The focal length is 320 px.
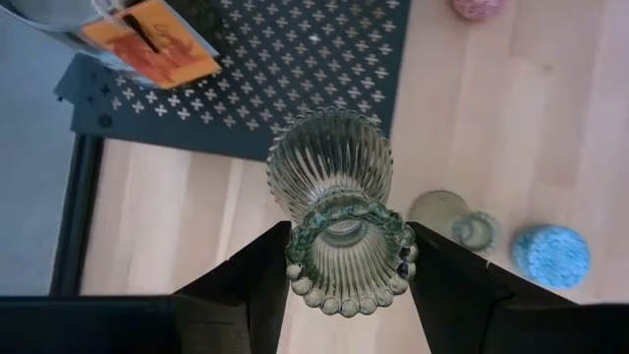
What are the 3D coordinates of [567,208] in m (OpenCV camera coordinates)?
(0.274, 0.031, 0.344)

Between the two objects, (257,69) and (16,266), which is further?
(16,266)

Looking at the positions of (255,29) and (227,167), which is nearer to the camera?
(255,29)

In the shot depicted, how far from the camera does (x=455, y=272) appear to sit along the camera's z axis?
71 millimetres

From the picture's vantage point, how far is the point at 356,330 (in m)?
0.35

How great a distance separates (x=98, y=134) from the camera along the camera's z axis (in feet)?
0.71

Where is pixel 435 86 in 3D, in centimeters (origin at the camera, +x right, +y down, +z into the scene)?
(13.0, -10.3, 34.7)

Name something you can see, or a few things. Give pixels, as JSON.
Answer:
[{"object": "olive-green ribbed glass holder", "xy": [334, 172]}]

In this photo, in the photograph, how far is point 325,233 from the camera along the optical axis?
10.5 centimetres

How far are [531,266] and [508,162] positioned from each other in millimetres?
111

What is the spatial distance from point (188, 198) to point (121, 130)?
145 millimetres

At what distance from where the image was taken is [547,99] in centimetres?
34.5

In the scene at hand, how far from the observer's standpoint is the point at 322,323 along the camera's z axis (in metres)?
0.35

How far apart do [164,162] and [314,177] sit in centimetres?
28.0

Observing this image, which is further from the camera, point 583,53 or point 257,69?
point 583,53

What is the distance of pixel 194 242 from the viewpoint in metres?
0.35

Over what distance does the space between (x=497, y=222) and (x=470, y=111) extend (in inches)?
4.93

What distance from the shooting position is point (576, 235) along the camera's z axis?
0.31 metres
